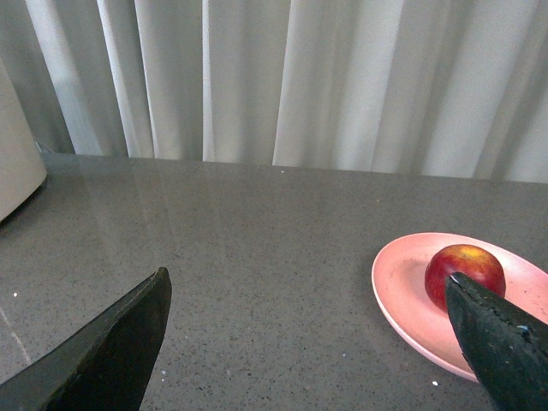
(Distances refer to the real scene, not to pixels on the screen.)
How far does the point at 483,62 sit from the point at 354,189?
309 mm

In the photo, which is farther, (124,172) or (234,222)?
(124,172)

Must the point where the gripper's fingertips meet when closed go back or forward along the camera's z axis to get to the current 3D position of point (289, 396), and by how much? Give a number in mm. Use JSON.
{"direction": "forward", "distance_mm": 211}

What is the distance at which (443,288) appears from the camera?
0.37m

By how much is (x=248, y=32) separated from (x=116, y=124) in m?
0.36

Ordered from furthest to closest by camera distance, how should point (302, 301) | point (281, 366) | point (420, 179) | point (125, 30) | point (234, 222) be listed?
point (420, 179)
point (125, 30)
point (234, 222)
point (302, 301)
point (281, 366)

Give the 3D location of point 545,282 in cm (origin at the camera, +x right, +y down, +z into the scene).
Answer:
(33.2, 8.8, 41.2)

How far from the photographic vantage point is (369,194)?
638 millimetres

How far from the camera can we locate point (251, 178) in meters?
0.70

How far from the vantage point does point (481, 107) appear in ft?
2.04

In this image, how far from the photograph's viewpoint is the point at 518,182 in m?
0.69

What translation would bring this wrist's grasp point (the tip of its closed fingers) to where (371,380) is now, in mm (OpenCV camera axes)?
(85, 142, 225)

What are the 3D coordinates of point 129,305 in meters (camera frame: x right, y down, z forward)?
(-0.034, 0.023, 0.081)

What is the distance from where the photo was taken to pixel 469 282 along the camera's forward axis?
0.299 feet

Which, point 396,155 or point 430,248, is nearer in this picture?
point 430,248

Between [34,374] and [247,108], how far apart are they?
670 mm

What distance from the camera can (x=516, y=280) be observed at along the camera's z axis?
43.2 centimetres

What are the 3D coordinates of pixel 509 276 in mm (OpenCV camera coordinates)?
(305, 86, 439)

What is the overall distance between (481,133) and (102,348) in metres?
0.74

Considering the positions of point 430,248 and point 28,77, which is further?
point 28,77

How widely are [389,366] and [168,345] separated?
227 millimetres

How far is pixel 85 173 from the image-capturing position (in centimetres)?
71.5

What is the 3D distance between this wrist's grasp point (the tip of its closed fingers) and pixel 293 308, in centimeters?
31.5

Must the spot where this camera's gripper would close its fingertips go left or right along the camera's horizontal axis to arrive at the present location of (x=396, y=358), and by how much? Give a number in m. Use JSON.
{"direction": "right", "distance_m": 0.116}

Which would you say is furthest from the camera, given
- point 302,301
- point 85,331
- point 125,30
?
point 125,30

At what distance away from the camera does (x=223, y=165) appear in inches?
29.70

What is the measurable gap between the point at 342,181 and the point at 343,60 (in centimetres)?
22.8
